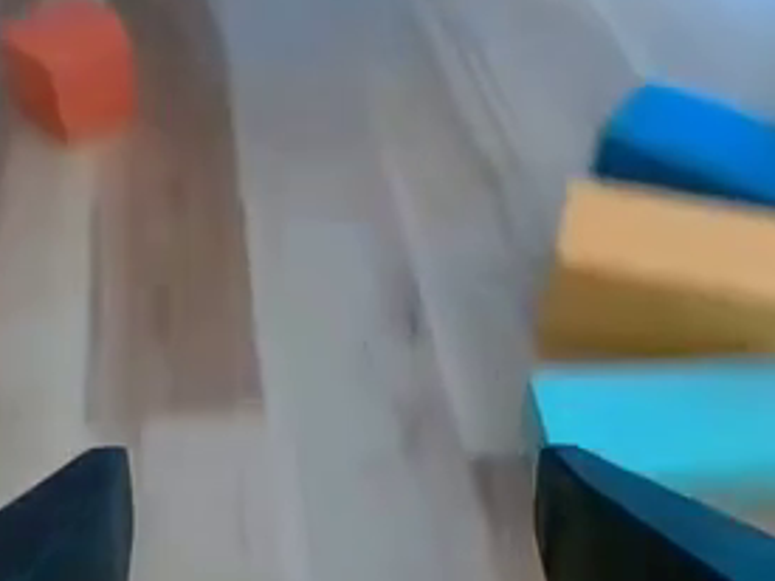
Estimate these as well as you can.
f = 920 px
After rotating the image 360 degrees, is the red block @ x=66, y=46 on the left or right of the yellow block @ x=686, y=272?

left

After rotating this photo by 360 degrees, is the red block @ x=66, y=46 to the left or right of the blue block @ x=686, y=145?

left

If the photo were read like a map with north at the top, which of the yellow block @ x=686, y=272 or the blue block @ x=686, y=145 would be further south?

the yellow block

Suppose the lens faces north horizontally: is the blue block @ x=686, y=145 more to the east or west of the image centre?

east

